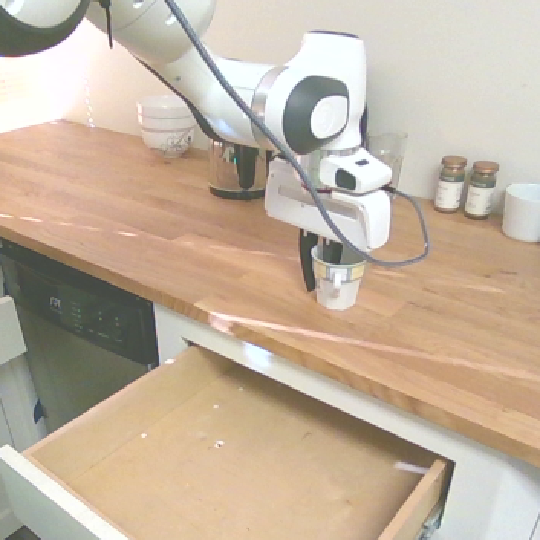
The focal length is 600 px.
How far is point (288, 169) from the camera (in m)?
0.839
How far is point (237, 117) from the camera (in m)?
0.689
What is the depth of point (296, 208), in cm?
84.3
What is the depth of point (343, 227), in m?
0.791
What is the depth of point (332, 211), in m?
0.795
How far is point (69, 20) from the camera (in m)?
0.358
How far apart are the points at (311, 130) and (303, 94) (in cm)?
3.9
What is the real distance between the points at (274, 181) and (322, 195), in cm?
8.6
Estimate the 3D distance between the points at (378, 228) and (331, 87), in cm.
18.6
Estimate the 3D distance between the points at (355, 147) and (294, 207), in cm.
12.6
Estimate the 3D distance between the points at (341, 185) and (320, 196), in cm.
5.9
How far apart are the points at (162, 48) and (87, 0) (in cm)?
15.1
